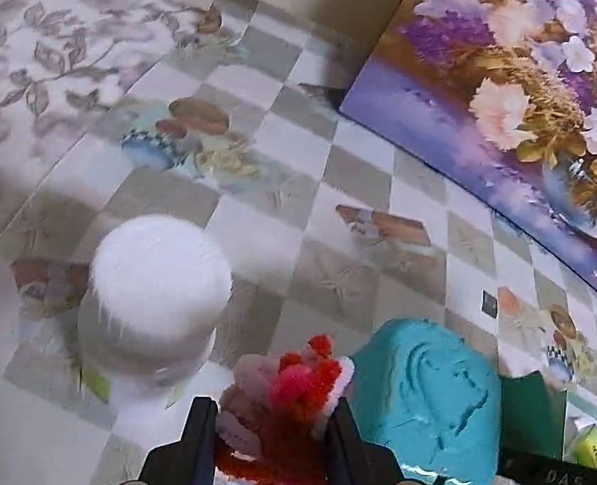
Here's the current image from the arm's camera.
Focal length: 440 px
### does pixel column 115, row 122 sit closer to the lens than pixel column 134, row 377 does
no

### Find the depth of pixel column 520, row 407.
From the viewpoint of this photo, pixel column 520, row 407 is 28.8 centimetres away.

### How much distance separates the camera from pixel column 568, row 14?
Pixel column 568, row 14 sits 35.3 centimetres from the camera.

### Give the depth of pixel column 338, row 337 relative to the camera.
In camera coordinates, pixel column 338, row 337 has a depth of 28.9 centimetres.

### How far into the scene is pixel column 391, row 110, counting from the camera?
Relative to the camera, pixel column 391, row 110 sits at a depth of 44.1 centimetres.

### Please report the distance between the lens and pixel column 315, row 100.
In this image, the depth of pixel column 315, row 100 is roughly 44.8 centimetres.

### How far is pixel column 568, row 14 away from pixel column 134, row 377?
The 3D distance between pixel column 568, row 14 and pixel column 134, row 377 comes to 50.3 centimetres.

